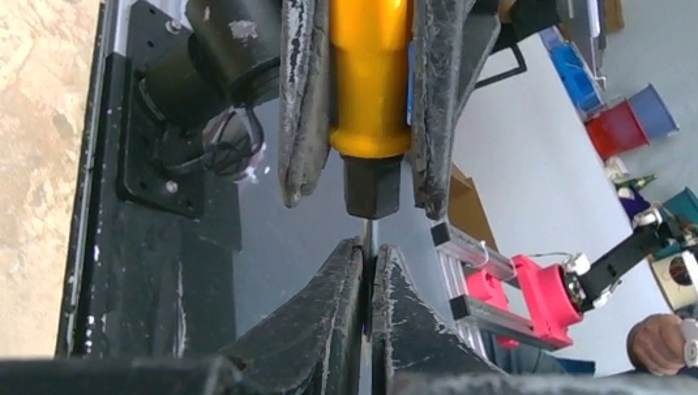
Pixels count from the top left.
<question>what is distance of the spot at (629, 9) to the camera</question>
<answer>Around 271 centimetres.</answer>
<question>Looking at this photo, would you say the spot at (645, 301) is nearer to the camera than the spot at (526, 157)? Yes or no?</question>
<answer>yes</answer>
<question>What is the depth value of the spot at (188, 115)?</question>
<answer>The camera is 44 centimetres from the spot at (188, 115).</answer>
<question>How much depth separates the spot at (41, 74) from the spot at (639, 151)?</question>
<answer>Just about 218 centimetres.</answer>
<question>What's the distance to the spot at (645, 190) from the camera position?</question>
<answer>About 253 centimetres.</answer>
